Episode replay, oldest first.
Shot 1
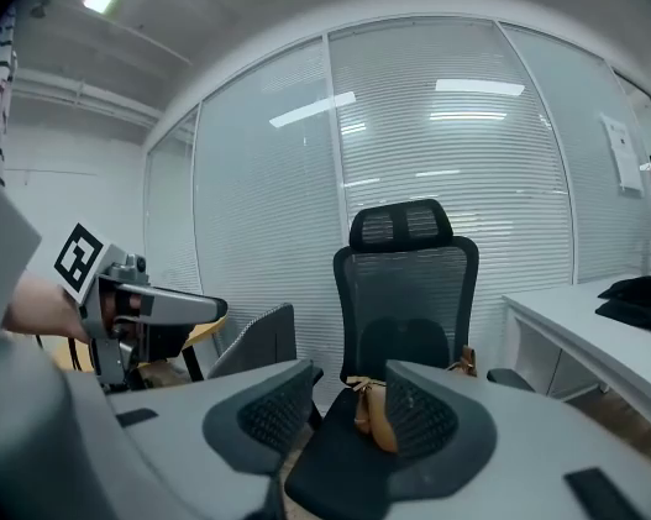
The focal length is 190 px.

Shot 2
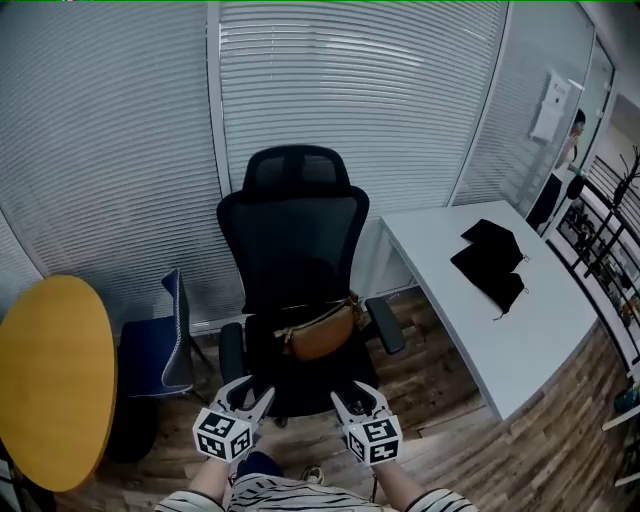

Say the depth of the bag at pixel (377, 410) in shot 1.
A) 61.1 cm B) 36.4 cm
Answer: B)
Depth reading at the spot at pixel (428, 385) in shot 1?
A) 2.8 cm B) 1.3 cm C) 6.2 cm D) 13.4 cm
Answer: C)
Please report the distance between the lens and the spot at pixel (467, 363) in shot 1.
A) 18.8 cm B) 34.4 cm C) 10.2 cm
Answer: B)
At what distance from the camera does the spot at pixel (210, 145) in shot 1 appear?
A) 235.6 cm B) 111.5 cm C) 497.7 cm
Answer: B)
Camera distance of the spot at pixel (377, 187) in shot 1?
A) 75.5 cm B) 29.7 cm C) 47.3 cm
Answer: A)
